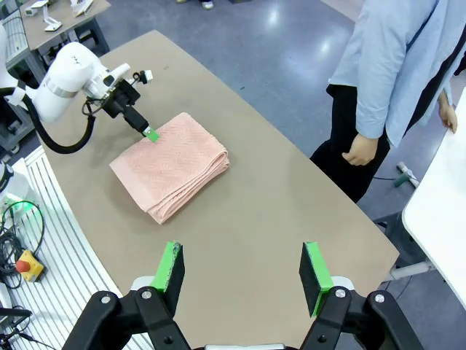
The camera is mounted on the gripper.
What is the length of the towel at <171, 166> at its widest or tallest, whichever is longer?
245 millimeters
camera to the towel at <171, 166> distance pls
621 millimeters
